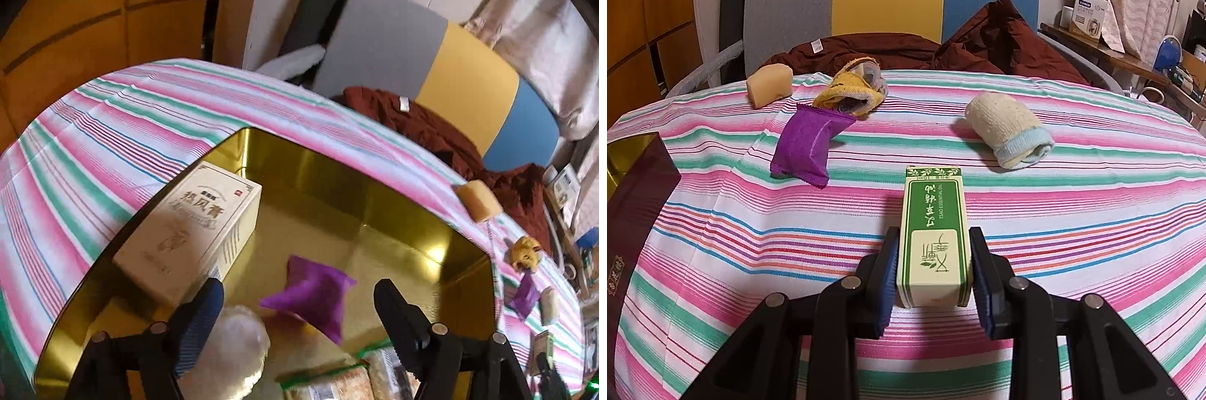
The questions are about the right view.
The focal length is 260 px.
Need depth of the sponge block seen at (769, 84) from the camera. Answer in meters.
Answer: Somewhere near 0.246 meters.
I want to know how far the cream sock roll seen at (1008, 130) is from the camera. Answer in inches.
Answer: About 7.7 inches from the camera.
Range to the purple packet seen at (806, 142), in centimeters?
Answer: 16.1 centimeters from the camera.
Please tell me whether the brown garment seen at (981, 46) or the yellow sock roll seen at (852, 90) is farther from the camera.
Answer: That would be the brown garment.
